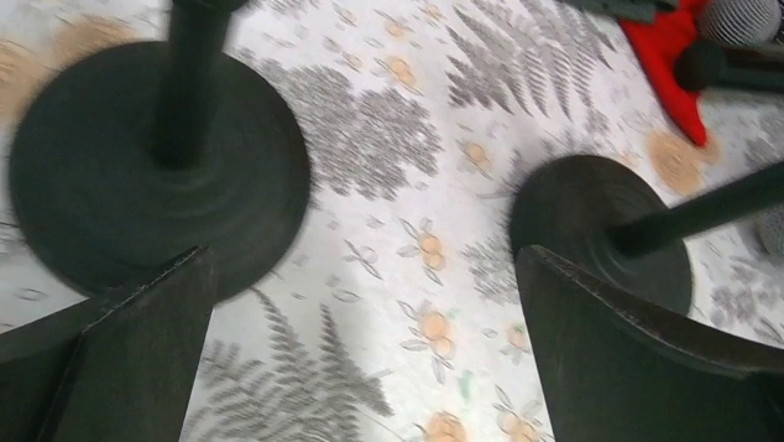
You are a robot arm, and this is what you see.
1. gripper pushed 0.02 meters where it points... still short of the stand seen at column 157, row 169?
Yes.
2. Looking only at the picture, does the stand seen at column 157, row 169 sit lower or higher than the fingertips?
Higher.
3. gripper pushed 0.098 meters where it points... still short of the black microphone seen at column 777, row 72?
Yes.
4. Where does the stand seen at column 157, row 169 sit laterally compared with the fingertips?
0.076 meters left.
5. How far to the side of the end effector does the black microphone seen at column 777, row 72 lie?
0.280 meters right.
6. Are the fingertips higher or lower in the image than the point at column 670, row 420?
Higher.
